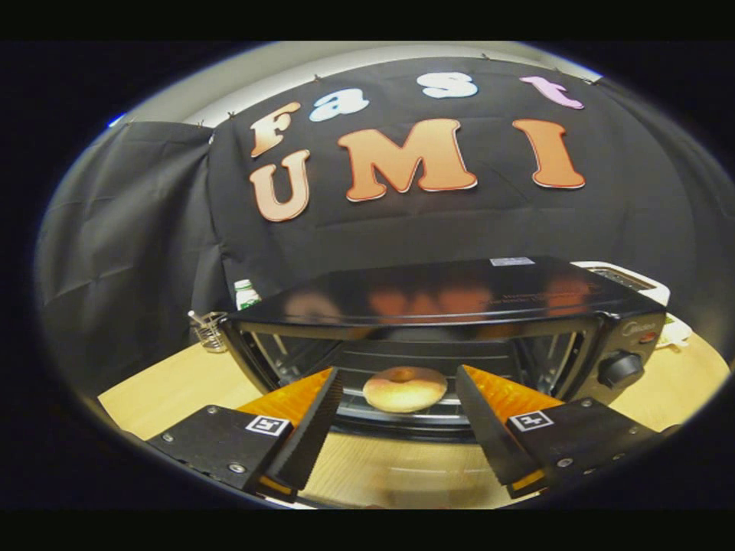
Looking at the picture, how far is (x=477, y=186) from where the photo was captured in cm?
51.4

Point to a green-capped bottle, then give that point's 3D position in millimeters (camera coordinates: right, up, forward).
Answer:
(244,292), at (-286, -37, 399)

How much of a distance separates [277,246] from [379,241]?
16.34 inches

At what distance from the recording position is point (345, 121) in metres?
0.575

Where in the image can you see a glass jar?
(210, 330)

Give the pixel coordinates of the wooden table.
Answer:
(161, 398)

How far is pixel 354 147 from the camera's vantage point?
0.593m

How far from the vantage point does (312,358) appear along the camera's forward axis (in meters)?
0.287

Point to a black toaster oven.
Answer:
(452,294)

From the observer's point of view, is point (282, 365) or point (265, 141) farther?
point (265, 141)

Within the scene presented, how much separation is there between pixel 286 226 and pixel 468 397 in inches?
30.46

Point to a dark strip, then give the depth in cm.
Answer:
(398, 428), 17.7 cm

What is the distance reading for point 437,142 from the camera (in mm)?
516

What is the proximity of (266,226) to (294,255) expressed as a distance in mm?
181

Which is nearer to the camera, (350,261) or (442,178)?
(442,178)

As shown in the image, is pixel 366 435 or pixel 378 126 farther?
pixel 378 126

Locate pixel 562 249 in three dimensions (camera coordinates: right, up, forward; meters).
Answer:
(0.659, 0.101, 0.436)

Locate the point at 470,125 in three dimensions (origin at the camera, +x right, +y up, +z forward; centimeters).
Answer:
(31.8, 50.8, 45.8)

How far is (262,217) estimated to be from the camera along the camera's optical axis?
28.25 inches

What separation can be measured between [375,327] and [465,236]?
0.549m

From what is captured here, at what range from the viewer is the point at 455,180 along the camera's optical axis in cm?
53.7

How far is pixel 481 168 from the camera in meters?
0.491

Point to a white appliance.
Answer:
(627, 279)
